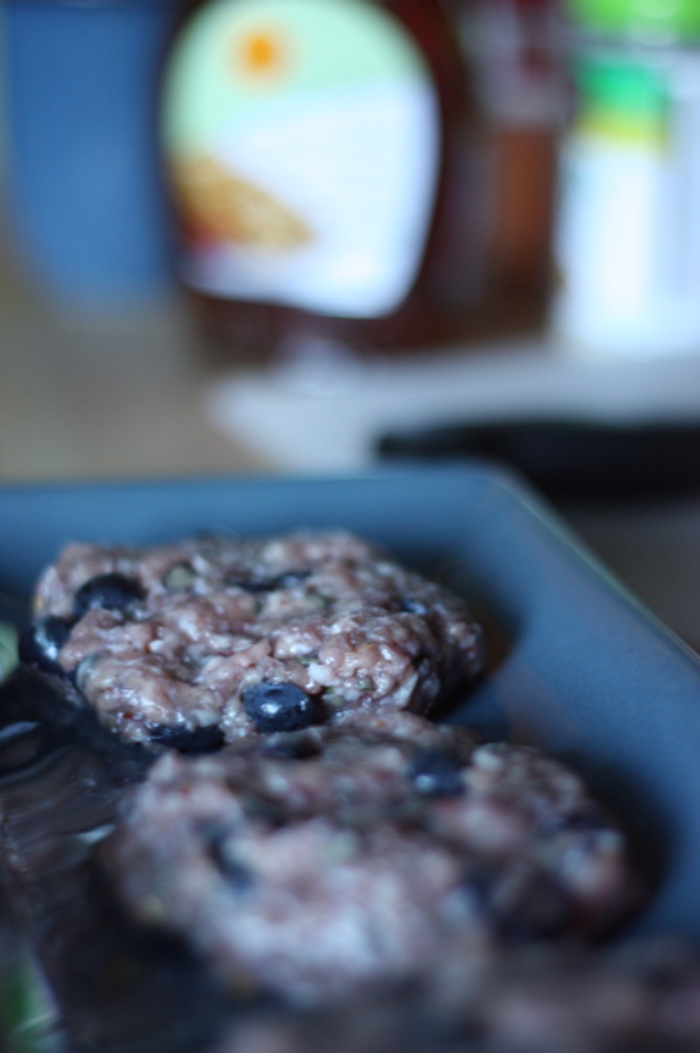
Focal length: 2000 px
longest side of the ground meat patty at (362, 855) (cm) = 7.7
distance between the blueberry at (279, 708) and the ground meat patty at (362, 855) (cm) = 6.2
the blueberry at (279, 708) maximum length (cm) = 1.4
